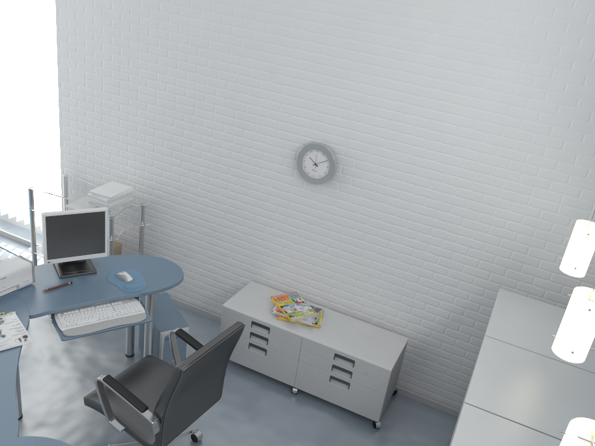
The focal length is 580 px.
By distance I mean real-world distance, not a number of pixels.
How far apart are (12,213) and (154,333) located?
98.2 inches

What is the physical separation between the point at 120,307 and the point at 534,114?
2.60 meters

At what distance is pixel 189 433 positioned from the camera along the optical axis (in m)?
3.43

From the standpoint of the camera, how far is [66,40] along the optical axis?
14.6 feet

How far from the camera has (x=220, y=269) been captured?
4.51m

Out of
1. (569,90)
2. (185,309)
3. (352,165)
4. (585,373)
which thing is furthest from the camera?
(185,309)

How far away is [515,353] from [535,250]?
922 mm

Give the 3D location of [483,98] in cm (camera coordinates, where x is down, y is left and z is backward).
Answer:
(-71, -106, -328)

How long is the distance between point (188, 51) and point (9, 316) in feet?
6.78

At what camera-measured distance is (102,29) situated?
4.27m

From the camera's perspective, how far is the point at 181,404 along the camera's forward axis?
2.87m

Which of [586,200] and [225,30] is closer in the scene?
[586,200]

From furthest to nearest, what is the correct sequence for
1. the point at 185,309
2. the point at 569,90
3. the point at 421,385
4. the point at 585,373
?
the point at 185,309 → the point at 421,385 → the point at 569,90 → the point at 585,373

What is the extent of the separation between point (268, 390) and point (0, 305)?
5.81ft

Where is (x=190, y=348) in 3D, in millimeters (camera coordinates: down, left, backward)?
(929, 789, -4279)

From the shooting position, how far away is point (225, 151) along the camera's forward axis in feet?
13.6

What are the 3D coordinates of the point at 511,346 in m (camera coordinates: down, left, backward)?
(0.60, -1.04, -2.78)

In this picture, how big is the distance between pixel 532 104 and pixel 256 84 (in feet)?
5.71

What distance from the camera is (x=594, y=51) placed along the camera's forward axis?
2978 millimetres

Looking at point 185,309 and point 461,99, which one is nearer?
point 461,99

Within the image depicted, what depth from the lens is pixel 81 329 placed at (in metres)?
3.18

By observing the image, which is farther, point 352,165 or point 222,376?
point 352,165

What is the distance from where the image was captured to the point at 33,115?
498 cm
